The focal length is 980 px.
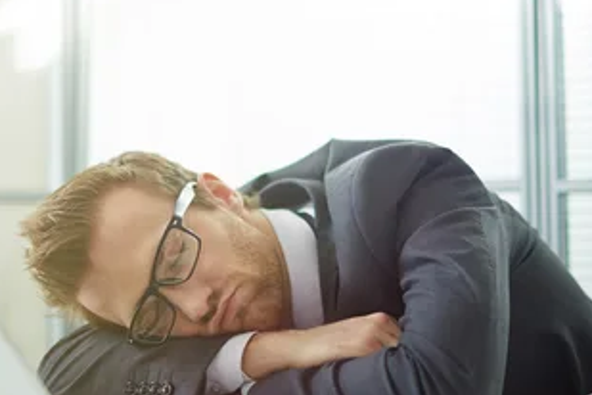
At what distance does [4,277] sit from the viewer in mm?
3901

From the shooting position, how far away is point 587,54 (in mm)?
3086

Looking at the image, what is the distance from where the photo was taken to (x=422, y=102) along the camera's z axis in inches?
133

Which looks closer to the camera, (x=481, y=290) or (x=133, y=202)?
(x=481, y=290)

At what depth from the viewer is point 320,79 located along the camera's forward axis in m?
3.58

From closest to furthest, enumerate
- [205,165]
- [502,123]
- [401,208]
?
[401,208] → [502,123] → [205,165]

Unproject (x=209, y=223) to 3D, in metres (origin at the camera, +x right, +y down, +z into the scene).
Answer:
(-0.13, 0.04, 1.45)

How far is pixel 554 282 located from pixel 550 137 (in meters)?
1.59

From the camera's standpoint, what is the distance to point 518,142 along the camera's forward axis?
320 cm

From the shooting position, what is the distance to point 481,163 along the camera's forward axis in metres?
3.27

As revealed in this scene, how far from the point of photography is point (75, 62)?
13.7 feet

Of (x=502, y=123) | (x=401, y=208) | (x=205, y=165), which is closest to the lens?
(x=401, y=208)

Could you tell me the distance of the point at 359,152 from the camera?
1635mm

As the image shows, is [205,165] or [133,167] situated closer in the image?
[133,167]

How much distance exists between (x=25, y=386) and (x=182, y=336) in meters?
0.51

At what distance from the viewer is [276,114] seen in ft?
12.0

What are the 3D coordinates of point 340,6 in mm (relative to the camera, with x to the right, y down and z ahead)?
(160, -694, 3546)

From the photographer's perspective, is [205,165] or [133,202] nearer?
[133,202]

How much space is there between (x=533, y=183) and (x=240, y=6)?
1337 millimetres

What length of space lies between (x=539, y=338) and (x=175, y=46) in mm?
2636

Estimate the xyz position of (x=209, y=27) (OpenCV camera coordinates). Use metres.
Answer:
(-0.34, -0.66, 3.83)

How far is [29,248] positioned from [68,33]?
2.74m

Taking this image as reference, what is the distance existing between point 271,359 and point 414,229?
10.1 inches
